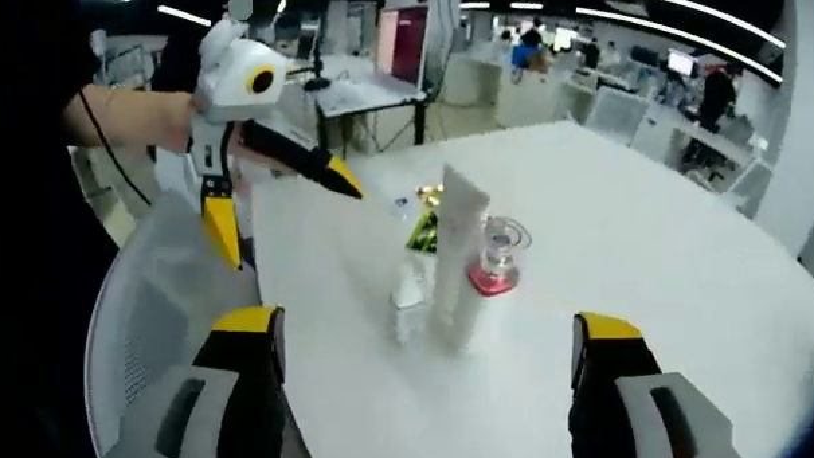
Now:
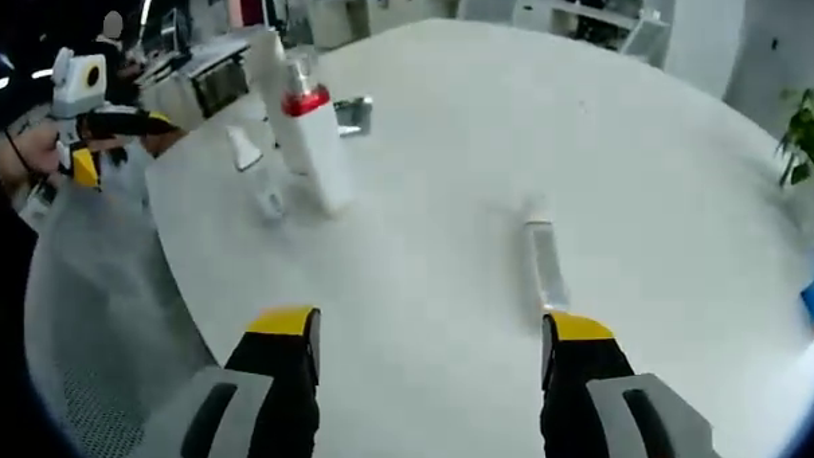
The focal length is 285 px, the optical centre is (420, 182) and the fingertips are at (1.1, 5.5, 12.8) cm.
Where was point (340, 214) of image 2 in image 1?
[471, 358]
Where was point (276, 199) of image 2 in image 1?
[415, 330]
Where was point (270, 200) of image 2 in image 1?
[410, 331]
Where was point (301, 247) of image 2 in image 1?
[426, 382]
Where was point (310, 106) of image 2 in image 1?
[503, 288]
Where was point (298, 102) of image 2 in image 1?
[490, 283]
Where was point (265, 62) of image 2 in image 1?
[461, 215]
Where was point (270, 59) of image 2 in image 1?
[467, 215]
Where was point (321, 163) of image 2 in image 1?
[481, 323]
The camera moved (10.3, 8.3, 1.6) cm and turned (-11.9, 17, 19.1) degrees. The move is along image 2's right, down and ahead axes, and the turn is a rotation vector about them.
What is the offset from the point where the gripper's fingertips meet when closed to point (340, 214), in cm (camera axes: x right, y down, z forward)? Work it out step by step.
In image 1: (471, 358)
Lens distortion: too large to triangulate
Depth by eye ≈ 28.5 cm
Right of the camera ≈ -8.3 cm
Down from the camera ≈ 3.3 cm
From the fingertips = (right, down, depth) - fingertips = (-8.3, 3.3, 28.5) - (1.1, 5.5, 12.8) = (-9.4, -2.2, 15.7) cm
Between the fingers? no
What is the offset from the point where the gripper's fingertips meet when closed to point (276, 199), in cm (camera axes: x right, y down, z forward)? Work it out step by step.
In image 1: (415, 330)
Lens distortion: too large to triangulate
Depth by eye ≈ 26.5 cm
Right of the camera ≈ -14.8 cm
Down from the camera ≈ 1.7 cm
From the fingertips = (right, down, depth) - fingertips = (-14.8, 1.7, 26.5) - (1.1, 5.5, 12.8) = (-15.9, -3.8, 13.7) cm
Between the fingers? no
